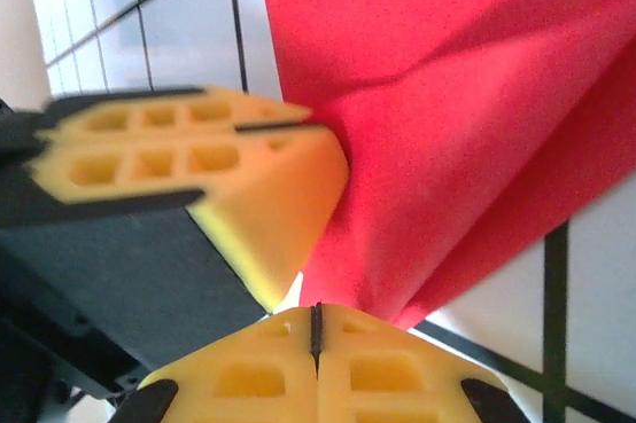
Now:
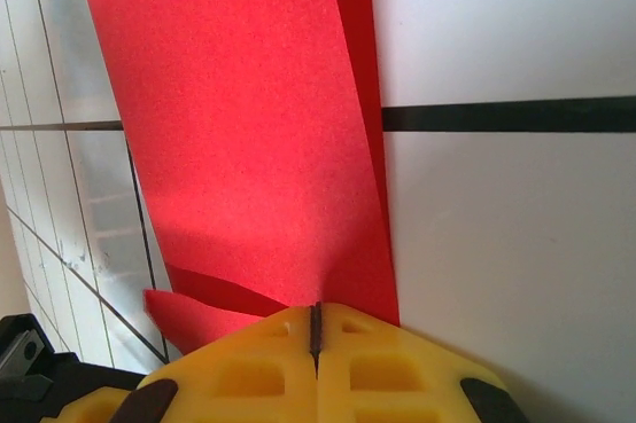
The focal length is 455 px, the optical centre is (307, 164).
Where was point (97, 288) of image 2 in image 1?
hidden
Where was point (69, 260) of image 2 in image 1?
hidden
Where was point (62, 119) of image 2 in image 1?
out of view
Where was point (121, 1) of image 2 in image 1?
out of view
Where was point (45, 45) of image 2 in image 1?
out of view
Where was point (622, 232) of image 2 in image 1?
out of view
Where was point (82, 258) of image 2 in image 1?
hidden
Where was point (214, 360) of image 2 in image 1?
on the gripper
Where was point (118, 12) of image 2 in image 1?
out of view
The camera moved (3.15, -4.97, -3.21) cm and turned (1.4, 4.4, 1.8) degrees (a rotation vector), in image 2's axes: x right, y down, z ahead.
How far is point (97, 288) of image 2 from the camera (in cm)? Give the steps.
Match in image 1: hidden, so can't triangulate
Depth by eye ≈ 26.4 cm
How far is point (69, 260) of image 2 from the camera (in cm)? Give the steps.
Match in image 1: hidden, so can't triangulate
Depth by eye ≈ 31.4 cm
